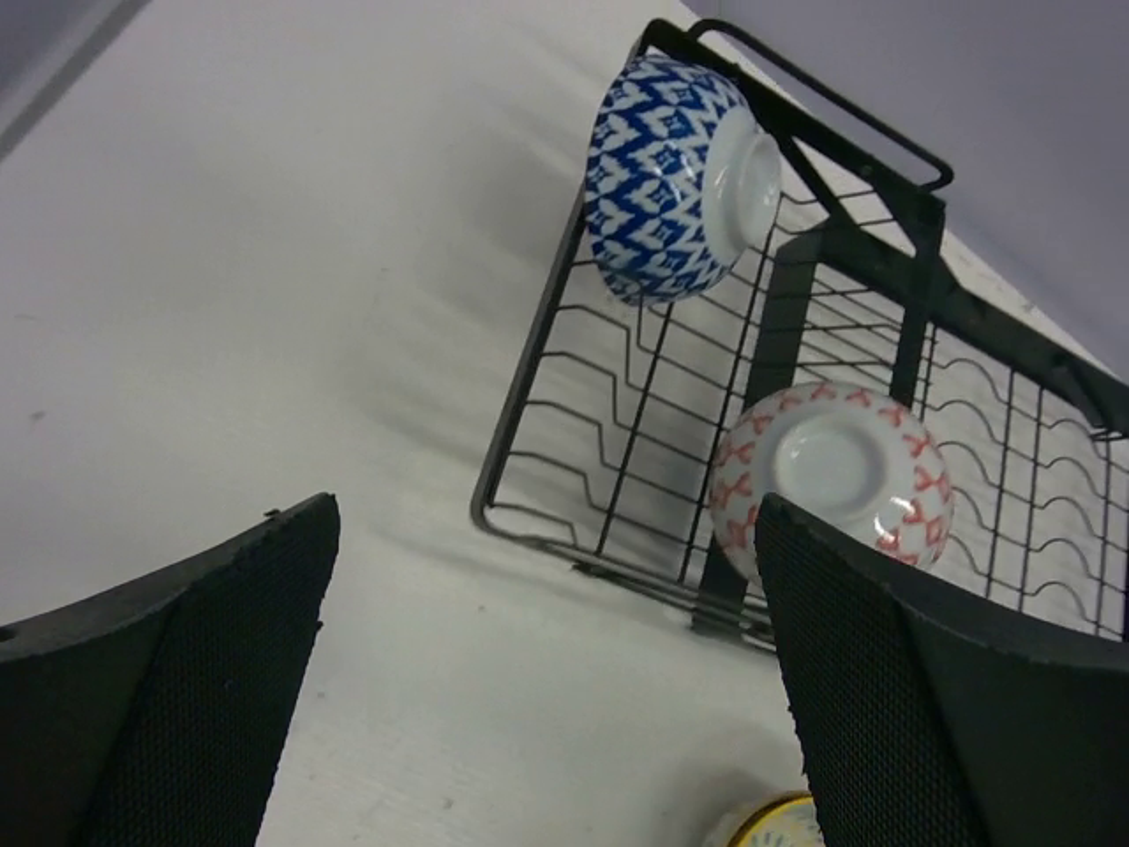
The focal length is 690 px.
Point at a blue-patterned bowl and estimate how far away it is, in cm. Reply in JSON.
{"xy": [683, 168], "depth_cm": 28.3}
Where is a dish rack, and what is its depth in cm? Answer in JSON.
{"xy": [625, 397], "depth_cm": 44.3}
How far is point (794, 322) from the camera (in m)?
0.425
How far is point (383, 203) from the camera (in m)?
0.406
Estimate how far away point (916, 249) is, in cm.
40.9
